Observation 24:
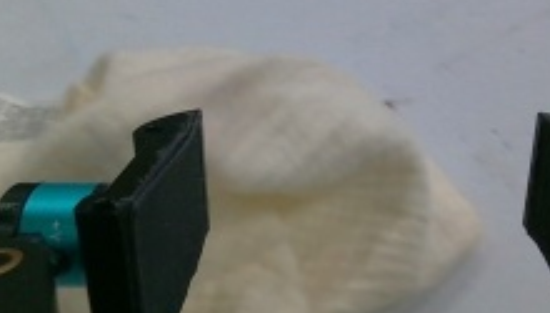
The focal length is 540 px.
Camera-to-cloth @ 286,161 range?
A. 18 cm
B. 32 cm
A.
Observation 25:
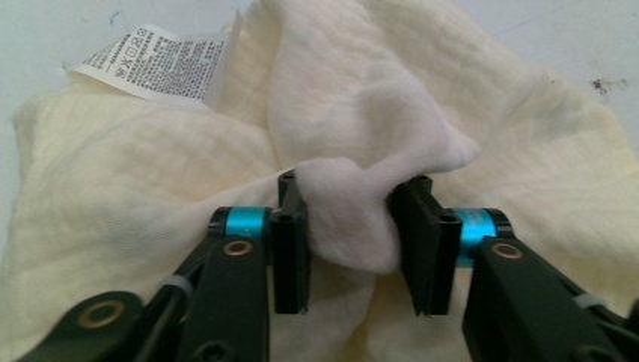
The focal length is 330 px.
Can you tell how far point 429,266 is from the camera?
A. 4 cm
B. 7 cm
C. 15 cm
B.
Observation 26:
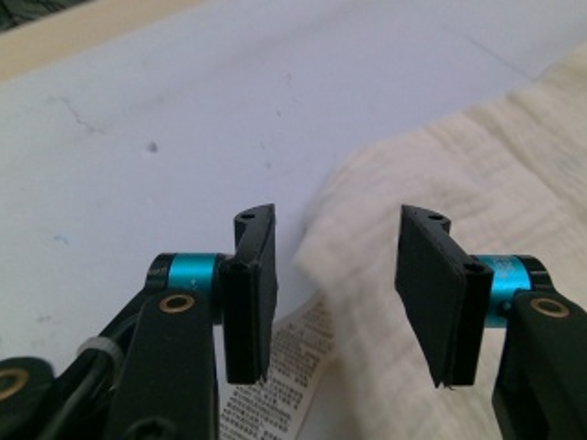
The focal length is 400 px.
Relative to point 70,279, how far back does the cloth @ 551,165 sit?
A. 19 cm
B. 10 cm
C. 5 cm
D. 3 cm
D.
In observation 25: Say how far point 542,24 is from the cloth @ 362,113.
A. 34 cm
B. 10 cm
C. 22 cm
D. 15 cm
B.
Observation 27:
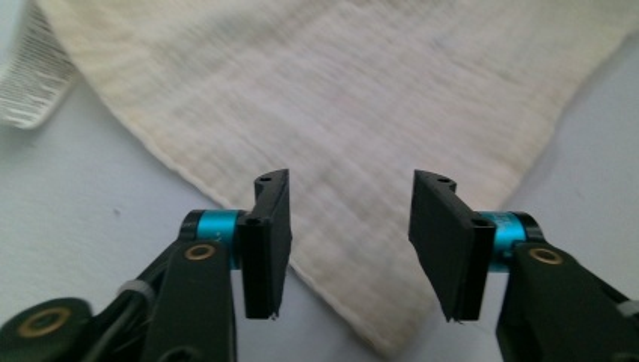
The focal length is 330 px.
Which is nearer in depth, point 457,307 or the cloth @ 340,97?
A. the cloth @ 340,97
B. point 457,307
B.
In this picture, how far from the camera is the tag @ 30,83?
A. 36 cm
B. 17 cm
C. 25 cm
B.
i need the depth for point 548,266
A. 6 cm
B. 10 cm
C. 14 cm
A.
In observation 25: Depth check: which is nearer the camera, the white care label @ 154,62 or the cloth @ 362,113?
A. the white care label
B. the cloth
B.
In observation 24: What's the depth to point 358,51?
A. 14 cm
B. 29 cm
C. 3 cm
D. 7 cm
B.
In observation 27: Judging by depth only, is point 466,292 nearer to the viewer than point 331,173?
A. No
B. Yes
B.
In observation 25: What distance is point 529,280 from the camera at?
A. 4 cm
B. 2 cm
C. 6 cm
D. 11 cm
C.
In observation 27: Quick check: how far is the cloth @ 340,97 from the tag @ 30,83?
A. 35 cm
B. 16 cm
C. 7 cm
B.
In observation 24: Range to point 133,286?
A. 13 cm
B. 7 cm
B.
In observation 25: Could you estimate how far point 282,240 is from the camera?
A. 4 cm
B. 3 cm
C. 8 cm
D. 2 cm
C.
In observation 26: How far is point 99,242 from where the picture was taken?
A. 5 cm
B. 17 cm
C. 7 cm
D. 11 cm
B.
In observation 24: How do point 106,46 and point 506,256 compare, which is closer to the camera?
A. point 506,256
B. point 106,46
A.
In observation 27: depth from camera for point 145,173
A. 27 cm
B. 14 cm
B.
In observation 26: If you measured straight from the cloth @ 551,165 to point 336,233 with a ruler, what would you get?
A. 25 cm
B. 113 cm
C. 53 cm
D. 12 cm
D.
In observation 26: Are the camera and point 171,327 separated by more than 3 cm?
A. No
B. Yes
B.
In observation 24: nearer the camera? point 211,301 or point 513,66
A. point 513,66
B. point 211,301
B.
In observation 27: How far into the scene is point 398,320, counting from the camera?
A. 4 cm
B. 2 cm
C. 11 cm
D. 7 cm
C.
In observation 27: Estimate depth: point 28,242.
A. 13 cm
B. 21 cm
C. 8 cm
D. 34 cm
A.
